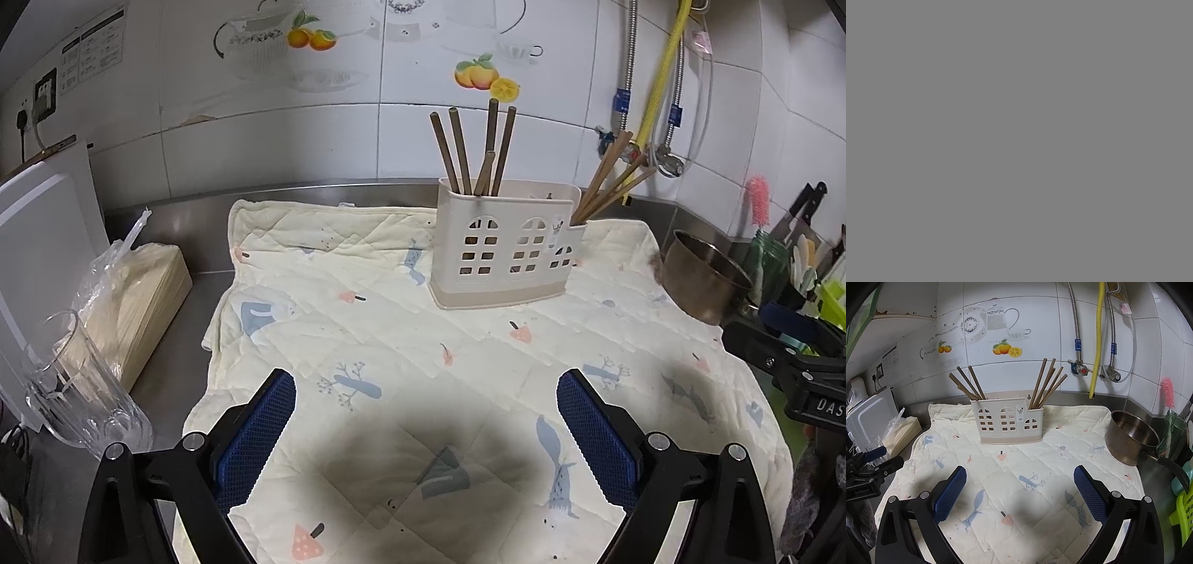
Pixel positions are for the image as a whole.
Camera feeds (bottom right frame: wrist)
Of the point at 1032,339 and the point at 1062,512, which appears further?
the point at 1032,339

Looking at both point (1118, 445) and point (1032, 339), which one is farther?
point (1032, 339)

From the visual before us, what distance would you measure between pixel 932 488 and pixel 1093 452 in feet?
1.470

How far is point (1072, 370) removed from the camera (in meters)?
0.408

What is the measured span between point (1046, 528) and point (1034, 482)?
111 millimetres

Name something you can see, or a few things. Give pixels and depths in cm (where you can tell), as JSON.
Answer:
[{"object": "holder", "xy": [1008, 420], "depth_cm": 36.4}, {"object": "saucepan", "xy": [1130, 436]}]

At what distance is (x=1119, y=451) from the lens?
28.4 centimetres

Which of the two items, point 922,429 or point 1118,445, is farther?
point 922,429

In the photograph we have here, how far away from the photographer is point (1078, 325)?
0.954ft

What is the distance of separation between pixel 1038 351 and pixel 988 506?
1.508 ft

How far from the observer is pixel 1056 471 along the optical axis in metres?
0.299

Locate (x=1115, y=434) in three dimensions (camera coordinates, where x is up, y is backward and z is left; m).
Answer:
(-0.012, -0.288, -0.256)

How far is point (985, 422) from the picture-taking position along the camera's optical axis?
36.6 cm

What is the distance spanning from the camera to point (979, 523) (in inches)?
7.77

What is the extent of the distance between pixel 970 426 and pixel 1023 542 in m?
0.428

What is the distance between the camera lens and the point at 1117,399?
16.65 inches

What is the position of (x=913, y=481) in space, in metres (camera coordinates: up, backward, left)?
(-0.145, -0.267, 0.295)

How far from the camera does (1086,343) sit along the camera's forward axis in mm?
349
